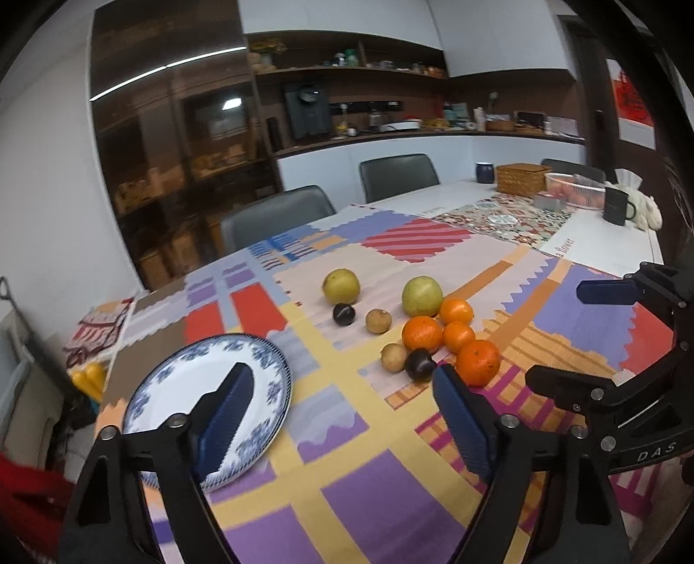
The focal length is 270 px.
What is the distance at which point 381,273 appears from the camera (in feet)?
1.386

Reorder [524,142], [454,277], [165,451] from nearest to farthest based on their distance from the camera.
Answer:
[165,451] → [454,277] → [524,142]

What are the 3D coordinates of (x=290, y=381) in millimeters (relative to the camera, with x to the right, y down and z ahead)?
(-53, 93, 237)

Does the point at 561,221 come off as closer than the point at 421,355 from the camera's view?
No

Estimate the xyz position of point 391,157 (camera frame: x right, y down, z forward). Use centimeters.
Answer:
(19.1, -53.6, 106.3)

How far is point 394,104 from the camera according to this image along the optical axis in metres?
1.746

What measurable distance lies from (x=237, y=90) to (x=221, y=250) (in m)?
0.848

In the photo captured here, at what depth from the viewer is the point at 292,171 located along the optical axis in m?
1.187

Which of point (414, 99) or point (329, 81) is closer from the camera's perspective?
point (329, 81)

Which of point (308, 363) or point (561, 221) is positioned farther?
point (561, 221)

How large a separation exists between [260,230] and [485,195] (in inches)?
28.77

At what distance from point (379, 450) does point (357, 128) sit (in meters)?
1.936

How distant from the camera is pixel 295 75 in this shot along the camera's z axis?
4.076ft

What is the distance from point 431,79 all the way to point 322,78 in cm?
94.0

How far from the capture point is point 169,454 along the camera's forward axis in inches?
2.08

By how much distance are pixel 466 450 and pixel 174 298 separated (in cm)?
60.2

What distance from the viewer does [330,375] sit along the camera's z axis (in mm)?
253

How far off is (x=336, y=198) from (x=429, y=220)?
0.831m

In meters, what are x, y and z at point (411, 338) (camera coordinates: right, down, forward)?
(0.060, 0.053, 0.243)

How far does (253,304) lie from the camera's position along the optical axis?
41.0cm

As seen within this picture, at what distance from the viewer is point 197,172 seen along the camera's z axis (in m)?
1.076

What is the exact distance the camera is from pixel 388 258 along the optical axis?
18.33 inches

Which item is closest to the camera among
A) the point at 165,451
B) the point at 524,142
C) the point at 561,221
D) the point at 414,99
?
the point at 165,451
